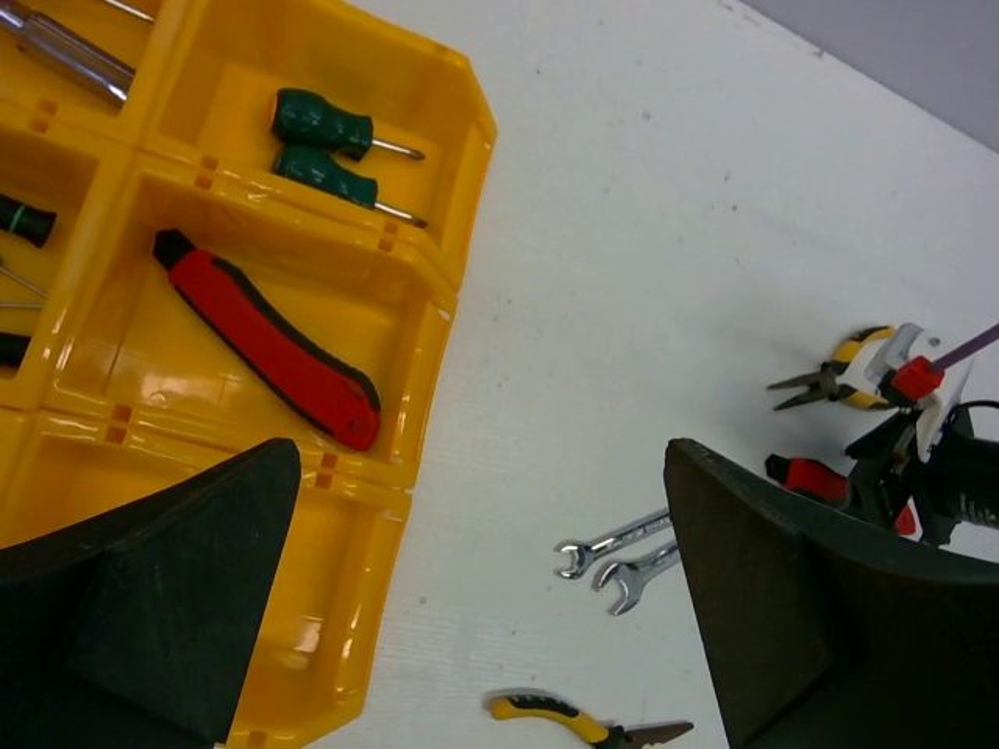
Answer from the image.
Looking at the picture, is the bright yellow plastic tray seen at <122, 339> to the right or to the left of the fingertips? left
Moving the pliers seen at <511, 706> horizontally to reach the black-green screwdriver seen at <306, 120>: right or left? left
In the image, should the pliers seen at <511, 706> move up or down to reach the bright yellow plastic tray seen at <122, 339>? up
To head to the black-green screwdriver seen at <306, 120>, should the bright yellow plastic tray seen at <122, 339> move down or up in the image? up
